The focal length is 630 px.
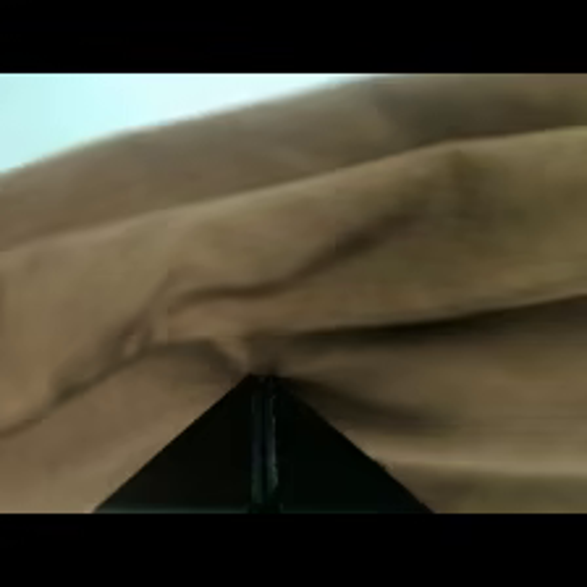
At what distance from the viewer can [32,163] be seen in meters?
0.161

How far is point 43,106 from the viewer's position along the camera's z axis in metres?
0.158

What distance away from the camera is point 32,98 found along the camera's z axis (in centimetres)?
15.6

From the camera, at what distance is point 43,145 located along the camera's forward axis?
0.527 feet

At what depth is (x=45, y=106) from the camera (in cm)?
15.8

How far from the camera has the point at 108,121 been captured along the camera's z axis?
166mm

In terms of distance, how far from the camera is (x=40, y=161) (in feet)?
0.528
